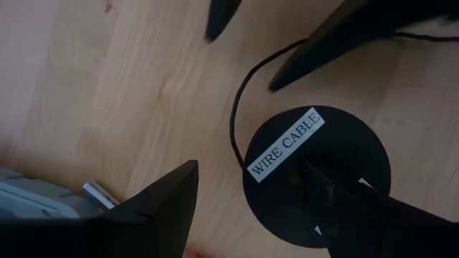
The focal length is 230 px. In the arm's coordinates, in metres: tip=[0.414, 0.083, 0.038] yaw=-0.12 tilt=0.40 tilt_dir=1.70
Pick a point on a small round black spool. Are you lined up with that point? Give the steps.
Small round black spool: pixel (345, 144)
Where the gripper would land: (252, 171)
Offset right in the picture ≈ 0.042 m
Offset up in the picture ≈ 0.013 m
Picture right, in the arm's axes = (cos(yaw), sin(yaw)) = (cos(-0.12), sin(-0.12)) = (0.993, -0.120)
Picture up, in the arm's axes = (-sin(yaw), cos(yaw)) = (0.120, 0.993)
Move = offset right · picture right + offset up · picture up = 0.042 · (0.993, -0.120) + 0.013 · (0.120, 0.993) = (0.043, 0.008) m
Target = tip + move = (0.414, 0.083) + (0.043, 0.008) = (0.457, 0.091) m
Length of the move = √(0.043² + 0.008²) = 0.044 m
Lined up (within 0.02 m)? 0.044 ≥ 0.02, so no
